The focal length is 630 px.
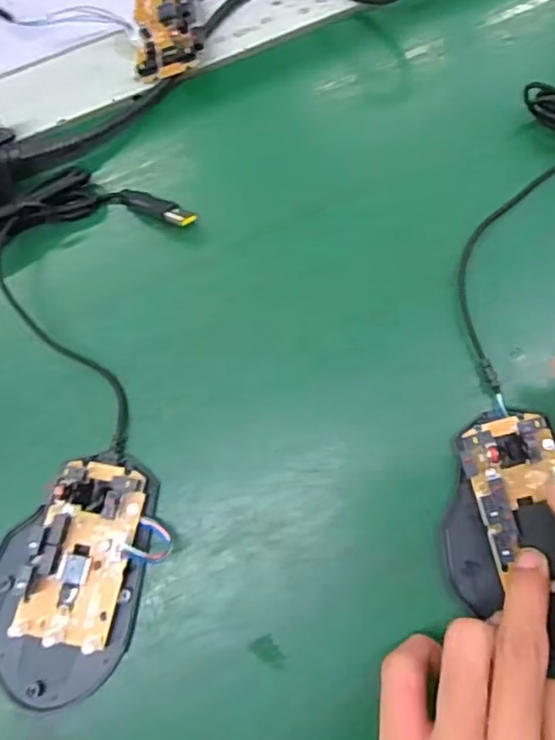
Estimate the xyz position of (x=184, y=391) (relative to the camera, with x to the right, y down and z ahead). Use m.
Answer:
(-0.048, 0.010, 0.343)

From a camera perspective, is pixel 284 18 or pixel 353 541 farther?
pixel 284 18

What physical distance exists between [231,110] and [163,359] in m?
0.176

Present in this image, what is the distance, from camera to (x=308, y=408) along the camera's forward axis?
0.337m

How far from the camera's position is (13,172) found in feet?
1.224

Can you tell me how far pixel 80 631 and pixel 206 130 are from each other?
0.939 ft

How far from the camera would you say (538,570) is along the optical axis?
0.911 ft

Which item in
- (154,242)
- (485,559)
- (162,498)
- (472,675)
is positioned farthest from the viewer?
(154,242)

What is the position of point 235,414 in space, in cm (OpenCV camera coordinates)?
(-2.0, 2.2, 33.9)

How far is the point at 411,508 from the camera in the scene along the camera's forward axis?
32.3 cm

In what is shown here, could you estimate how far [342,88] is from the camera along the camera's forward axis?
1.340 feet

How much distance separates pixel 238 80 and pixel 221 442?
0.808 ft

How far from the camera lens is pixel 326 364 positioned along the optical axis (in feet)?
1.129

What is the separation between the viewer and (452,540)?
0.306 metres

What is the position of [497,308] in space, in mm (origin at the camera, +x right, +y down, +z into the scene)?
(120, -33, 326)

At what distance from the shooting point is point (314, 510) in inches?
12.76

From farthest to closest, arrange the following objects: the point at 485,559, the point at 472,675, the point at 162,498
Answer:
the point at 162,498
the point at 485,559
the point at 472,675

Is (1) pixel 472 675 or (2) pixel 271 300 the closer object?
(1) pixel 472 675

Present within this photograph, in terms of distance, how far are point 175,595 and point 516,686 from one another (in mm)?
161

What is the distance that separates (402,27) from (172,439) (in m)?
0.303

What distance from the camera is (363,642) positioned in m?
0.311

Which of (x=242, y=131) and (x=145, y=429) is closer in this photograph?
(x=145, y=429)

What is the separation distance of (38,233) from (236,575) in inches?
8.63
